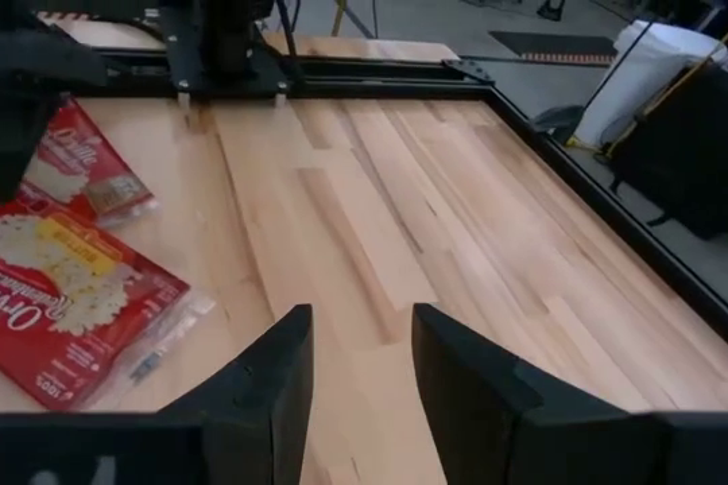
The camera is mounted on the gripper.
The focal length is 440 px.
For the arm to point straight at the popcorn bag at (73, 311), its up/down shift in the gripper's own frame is 7.6 cm down.
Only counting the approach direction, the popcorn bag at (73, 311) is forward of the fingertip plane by 13.8 cm.
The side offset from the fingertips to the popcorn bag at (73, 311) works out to 16.5 cm left.
